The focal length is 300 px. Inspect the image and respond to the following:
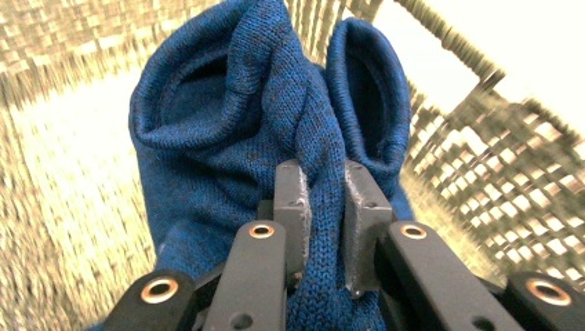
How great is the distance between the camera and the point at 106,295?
0.187 meters

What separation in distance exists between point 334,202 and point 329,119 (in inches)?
1.08

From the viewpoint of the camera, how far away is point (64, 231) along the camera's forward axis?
0.200 meters

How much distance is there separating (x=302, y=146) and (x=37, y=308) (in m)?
0.196

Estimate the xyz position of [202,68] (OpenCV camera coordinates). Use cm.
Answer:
(-3.7, -4.0, 12.1)

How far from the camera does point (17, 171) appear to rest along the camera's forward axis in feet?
0.693

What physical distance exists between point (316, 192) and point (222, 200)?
49 millimetres

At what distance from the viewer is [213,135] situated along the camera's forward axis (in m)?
0.111

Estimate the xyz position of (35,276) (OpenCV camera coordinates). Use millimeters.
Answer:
(-160, 69, 185)

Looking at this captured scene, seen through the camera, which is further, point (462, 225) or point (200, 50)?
point (462, 225)

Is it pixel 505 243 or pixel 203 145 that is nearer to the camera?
pixel 203 145

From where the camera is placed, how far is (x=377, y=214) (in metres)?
0.079

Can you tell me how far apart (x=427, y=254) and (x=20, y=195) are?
0.258 metres

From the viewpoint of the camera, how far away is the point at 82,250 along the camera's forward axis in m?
0.196

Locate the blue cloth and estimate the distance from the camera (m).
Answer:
[228, 138], 0.117 m

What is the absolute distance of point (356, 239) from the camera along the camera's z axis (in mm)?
81

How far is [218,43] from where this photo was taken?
0.374 ft

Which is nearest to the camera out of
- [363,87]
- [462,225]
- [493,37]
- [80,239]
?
[363,87]
